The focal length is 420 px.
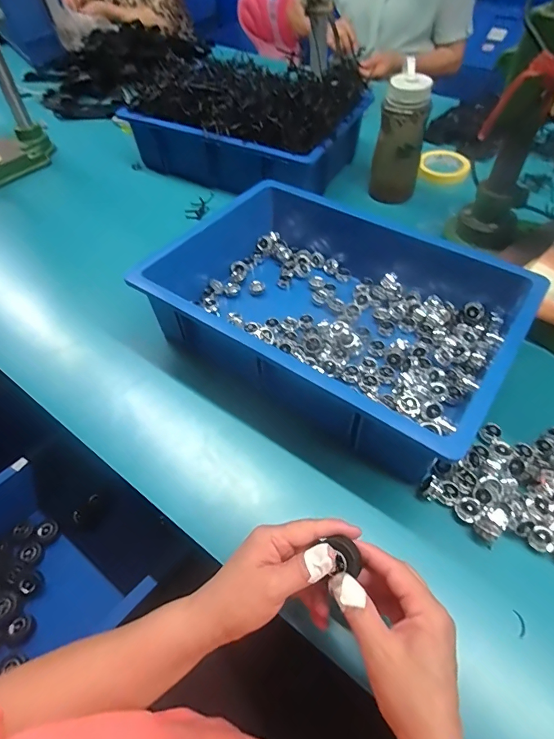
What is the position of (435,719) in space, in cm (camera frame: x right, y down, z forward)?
(10.2, 22.5, 26.9)

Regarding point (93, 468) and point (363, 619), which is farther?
point (93, 468)

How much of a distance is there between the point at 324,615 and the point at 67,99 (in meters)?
1.397

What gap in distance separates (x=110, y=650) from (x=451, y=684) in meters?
0.247

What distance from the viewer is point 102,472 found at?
2.348 ft

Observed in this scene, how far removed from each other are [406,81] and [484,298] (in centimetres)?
43.3

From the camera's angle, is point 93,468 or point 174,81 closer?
point 93,468

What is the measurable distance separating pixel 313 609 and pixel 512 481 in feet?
0.860

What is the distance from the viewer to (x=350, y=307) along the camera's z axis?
2.002 ft

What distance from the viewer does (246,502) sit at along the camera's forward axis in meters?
0.458

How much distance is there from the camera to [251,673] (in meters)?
0.472

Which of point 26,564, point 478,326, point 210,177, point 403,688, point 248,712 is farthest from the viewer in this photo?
point 210,177

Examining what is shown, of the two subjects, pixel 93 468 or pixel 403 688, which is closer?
pixel 403 688

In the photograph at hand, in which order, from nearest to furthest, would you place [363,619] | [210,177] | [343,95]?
[363,619], [343,95], [210,177]

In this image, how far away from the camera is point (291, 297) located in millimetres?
683

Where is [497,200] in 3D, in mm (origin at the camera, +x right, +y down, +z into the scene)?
(352, -270, 668)

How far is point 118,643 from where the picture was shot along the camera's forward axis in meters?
0.324

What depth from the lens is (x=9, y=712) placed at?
29.4cm

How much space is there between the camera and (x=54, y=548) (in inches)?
26.79

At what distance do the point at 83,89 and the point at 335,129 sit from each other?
87.5 centimetres

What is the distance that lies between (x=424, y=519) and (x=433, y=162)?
0.827 metres

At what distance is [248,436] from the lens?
0.499 m

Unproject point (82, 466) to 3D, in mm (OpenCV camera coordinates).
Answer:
(-327, 164, 704)
